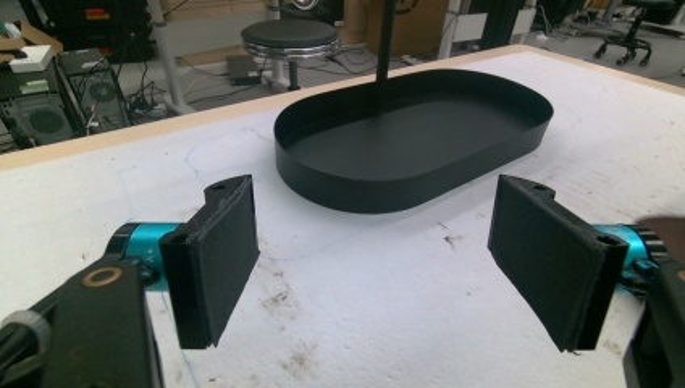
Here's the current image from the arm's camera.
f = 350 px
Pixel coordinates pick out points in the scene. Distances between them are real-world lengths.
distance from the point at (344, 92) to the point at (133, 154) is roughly 207 mm
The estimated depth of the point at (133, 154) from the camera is 308 mm.
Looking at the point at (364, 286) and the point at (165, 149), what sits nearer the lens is the point at (364, 286).
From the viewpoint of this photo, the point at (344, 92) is 363 mm away.
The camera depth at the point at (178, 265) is 70 mm.
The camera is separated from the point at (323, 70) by 2287 mm.
